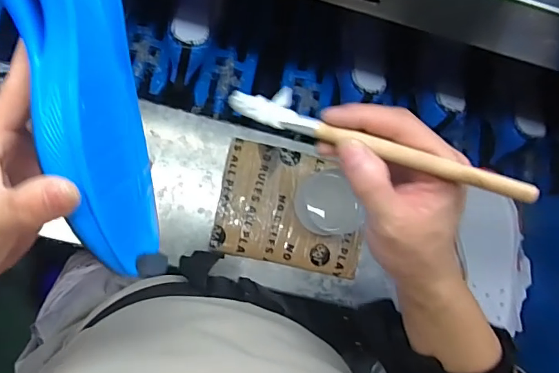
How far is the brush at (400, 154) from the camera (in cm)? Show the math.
Edge pixels: (230, 95), (539, 189)
Physical size across the line of sight ≈ 19.9 cm
Size in the image = √((539 - 230)² + (189 - 95)²) = 323 px
Focal length ≈ 450 px
Distance from the camera = focal length × physical size / size in the image = 450 × 19.9 / 323 = 27.7 cm
